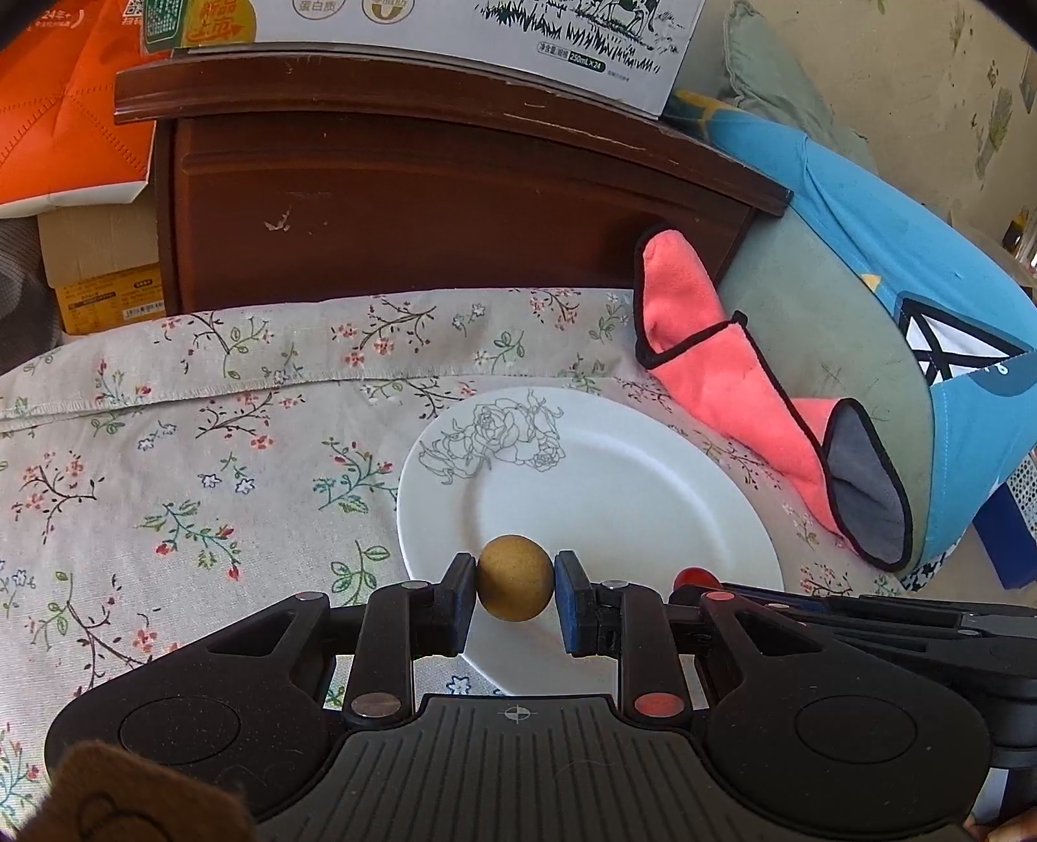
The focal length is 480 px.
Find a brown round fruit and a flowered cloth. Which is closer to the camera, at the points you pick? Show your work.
Brown round fruit: pixel (514, 586), depth ≈ 14.2 cm
Flowered cloth: pixel (194, 453), depth ≈ 19.7 cm
Comparison: 14.2 < 19.7
Closer to the camera: brown round fruit
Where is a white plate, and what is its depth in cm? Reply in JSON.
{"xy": [648, 467], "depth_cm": 28.0}
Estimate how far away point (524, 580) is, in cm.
14.2
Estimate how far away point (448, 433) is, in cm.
23.6
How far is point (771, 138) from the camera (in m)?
0.344
